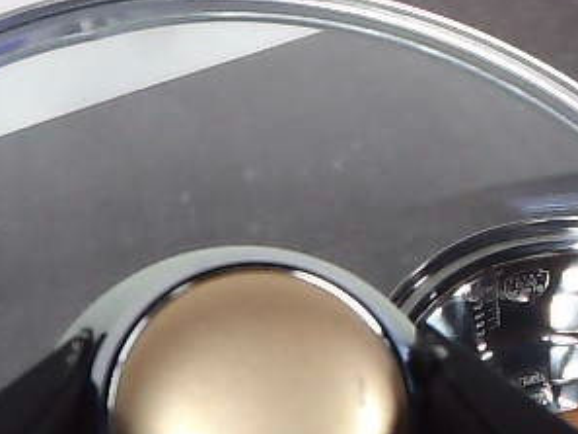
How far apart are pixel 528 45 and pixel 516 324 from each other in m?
0.462

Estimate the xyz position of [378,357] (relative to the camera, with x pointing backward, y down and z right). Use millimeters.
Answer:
(-110, 17, 11)

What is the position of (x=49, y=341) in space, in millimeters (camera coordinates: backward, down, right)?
(-681, 96, -185)

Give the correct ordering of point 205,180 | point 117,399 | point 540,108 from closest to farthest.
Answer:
point 117,399, point 540,108, point 205,180

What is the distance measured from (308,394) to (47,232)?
27.24 inches

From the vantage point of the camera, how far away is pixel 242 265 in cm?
11.4

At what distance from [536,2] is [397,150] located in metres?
0.276

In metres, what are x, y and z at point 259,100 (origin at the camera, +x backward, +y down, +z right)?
(-0.837, -0.112, -0.028)

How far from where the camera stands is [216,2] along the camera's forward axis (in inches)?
7.74

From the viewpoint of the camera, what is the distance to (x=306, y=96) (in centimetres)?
82.9

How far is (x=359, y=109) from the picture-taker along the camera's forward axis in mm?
800

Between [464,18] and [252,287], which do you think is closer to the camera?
[252,287]

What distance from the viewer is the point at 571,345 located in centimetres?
45.3

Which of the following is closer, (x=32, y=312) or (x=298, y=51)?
(x=32, y=312)

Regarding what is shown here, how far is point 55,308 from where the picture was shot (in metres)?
0.703

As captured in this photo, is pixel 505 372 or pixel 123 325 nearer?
pixel 123 325

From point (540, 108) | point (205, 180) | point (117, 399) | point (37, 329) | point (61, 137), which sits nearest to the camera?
point (117, 399)

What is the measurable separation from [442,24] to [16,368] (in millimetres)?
559

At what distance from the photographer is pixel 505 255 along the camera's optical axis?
18.61 inches

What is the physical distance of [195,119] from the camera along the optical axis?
0.833 m

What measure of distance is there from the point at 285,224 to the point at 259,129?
0.128 m

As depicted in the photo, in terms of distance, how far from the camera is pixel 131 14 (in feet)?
0.643
